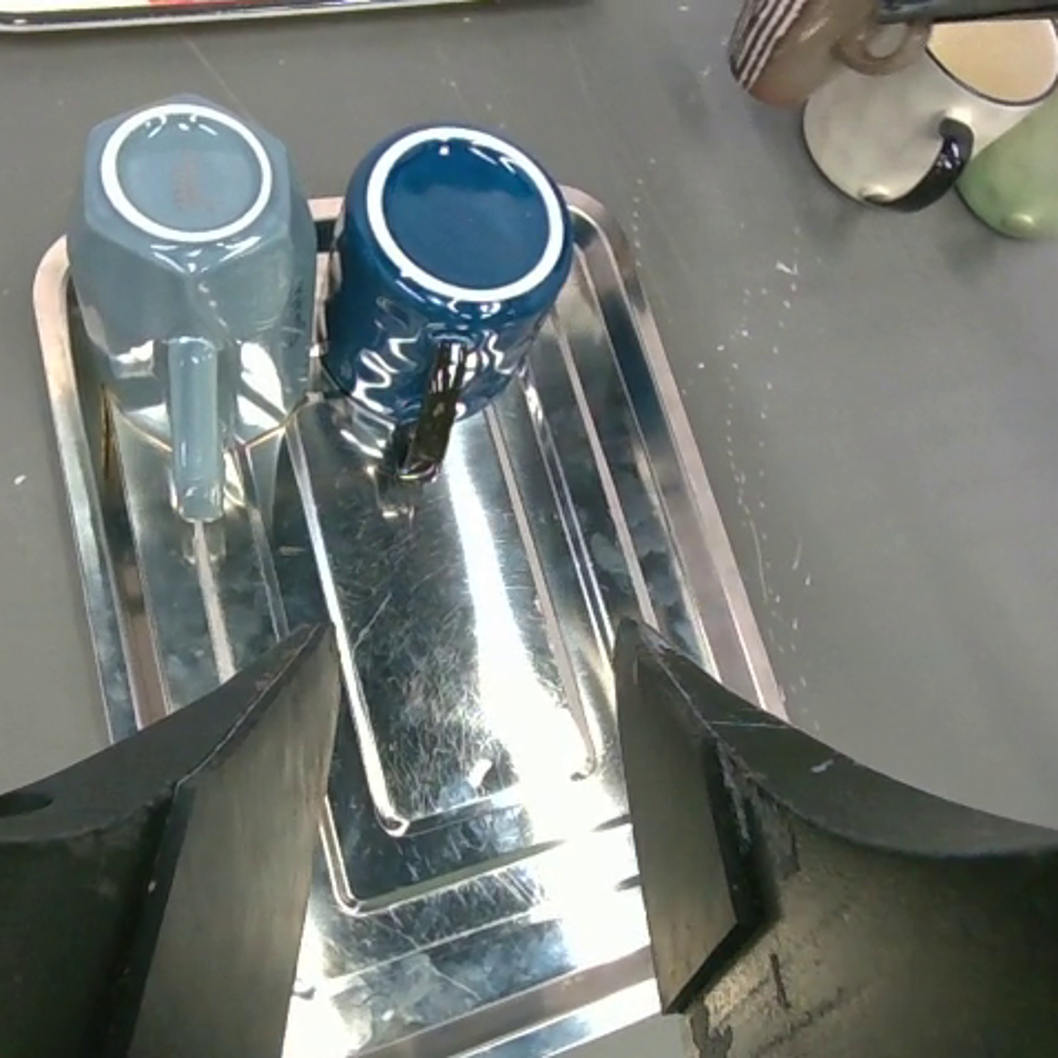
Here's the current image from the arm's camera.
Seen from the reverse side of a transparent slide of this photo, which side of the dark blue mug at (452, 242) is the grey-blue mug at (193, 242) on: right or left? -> right
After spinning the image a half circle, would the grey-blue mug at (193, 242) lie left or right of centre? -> right
